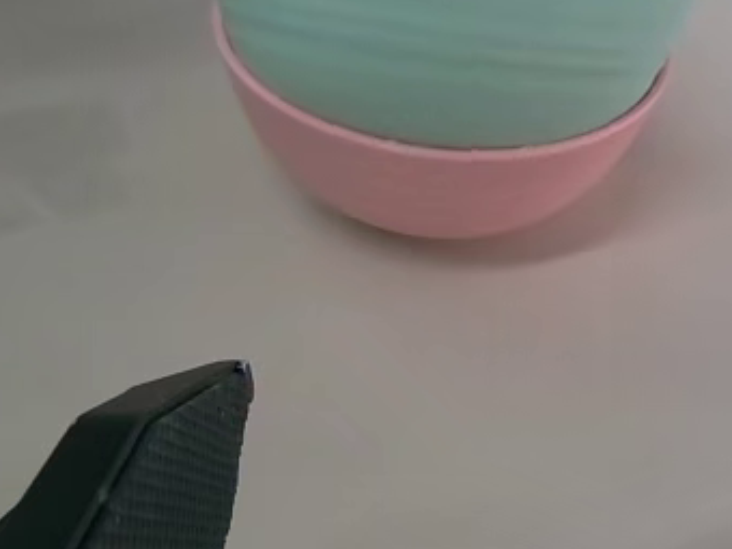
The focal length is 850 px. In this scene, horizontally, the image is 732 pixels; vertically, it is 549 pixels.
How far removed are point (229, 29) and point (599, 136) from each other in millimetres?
96

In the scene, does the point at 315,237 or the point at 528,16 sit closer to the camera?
the point at 528,16

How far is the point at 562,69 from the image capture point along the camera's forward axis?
0.193 meters

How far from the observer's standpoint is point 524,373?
21.3 cm

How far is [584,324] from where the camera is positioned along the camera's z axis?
22.5 centimetres

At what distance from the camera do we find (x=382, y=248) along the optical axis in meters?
0.243

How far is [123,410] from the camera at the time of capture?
0.081 meters

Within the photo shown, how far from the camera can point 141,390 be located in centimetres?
8.8

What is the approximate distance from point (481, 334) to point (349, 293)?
3.7 cm

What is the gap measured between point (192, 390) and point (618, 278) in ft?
0.573

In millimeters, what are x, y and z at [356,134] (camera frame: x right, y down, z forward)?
(-2, -33, 206)

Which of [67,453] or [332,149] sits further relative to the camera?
[332,149]

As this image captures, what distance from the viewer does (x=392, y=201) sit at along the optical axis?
0.220 m

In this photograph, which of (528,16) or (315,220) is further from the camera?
(315,220)

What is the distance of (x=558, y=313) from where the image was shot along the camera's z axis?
8.96 inches

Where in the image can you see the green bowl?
[429,39]

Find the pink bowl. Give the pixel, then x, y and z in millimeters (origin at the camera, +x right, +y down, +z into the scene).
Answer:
(453,169), at (21, -25, 206)

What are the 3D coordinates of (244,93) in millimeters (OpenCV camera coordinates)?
(-30, -45, 219)

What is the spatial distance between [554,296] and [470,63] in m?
0.074
